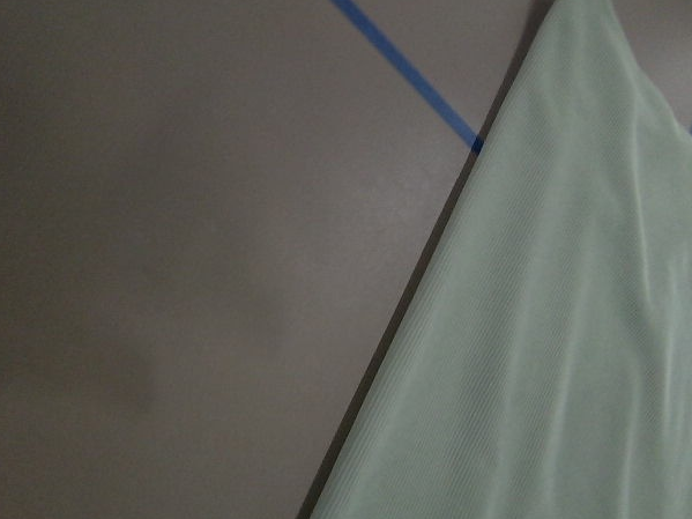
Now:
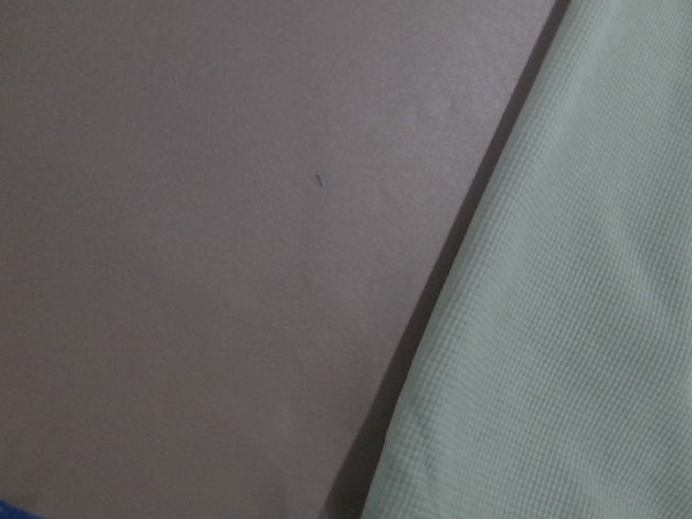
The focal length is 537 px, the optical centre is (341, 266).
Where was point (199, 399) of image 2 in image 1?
out of view
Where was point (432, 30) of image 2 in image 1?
[215, 489]
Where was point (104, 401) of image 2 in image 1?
out of view
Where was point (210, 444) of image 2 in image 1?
out of view
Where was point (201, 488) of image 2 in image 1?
out of view
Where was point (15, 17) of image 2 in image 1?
out of view
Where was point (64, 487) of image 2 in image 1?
out of view
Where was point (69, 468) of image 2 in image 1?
out of view
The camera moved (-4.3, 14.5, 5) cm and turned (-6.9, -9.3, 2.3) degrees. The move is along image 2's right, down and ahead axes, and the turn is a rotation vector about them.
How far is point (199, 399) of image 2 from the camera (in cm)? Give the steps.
Same point in image 1: out of view, so can't triangulate
Depth: about 15.4 cm
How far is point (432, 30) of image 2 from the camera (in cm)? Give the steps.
Same point in image 1: (215, 489)
Lens distortion: small
Without the rotation = (215, 489) rotated by (6.9, 9.3, -2.3) degrees = (315, 415)
Parallax in y = 415 - 30 = 385 px
Pixels from centre = 415 - 266 = 149 px
Depth = (focal length * move down - pixels from centre * move ahead) / parallax = (537 * 14.5 - 149 * 5) / 385 = (7786.5 - 745) / 385 = 7041.5 / 385 = 18.3 cm
